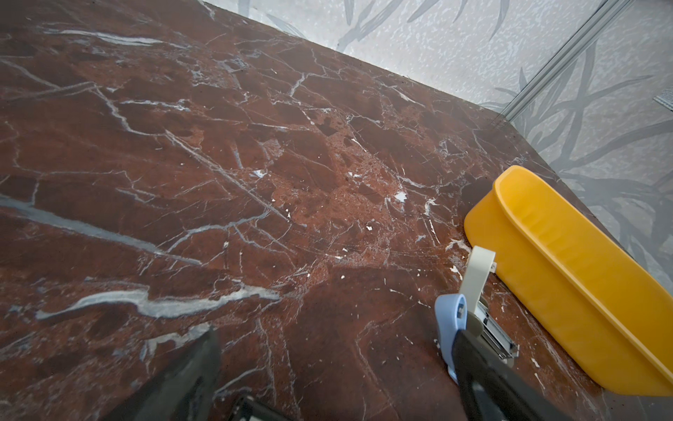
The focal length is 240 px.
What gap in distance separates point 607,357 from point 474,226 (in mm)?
156

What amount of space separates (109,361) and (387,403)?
0.168 metres

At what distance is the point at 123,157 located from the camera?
0.628 ft

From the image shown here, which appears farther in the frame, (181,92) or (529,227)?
(529,227)

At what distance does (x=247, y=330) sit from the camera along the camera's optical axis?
157 mm

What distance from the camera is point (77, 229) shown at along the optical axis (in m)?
0.152

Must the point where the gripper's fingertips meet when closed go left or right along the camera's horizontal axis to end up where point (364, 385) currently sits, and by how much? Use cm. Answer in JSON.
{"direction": "right", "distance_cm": 2.1}

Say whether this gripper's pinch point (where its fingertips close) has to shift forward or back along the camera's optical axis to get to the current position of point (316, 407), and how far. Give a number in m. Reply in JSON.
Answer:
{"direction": "forward", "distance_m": 0.053}

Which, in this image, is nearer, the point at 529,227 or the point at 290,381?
the point at 290,381

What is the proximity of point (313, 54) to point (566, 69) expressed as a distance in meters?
0.728

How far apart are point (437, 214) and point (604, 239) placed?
0.220m

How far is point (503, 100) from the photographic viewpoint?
749 millimetres

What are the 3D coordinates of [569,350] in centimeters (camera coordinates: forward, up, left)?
(24.7, -13.8, -24.5)

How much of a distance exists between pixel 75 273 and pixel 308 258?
5.75 inches

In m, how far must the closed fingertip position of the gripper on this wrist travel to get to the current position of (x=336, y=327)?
0.091

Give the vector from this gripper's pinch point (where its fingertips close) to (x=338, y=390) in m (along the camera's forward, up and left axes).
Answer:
(0.062, -0.061, -0.003)

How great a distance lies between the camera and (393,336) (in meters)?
0.192

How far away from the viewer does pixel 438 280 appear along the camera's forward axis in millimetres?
245

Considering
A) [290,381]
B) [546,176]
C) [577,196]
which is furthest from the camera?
[577,196]

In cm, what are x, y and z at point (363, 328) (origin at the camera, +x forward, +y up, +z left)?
(18.7, -8.8, -2.2)

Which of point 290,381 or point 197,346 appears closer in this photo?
point 197,346

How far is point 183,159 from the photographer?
212 millimetres

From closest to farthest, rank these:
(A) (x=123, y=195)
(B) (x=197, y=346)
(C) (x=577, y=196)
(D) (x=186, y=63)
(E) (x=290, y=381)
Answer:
(B) (x=197, y=346) < (E) (x=290, y=381) < (A) (x=123, y=195) < (D) (x=186, y=63) < (C) (x=577, y=196)

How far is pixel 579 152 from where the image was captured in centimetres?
62.4

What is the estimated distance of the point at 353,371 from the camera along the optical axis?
16.6 cm

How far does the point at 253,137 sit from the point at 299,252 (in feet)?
0.451

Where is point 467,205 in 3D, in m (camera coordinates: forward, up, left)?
(0.350, 0.005, -0.195)
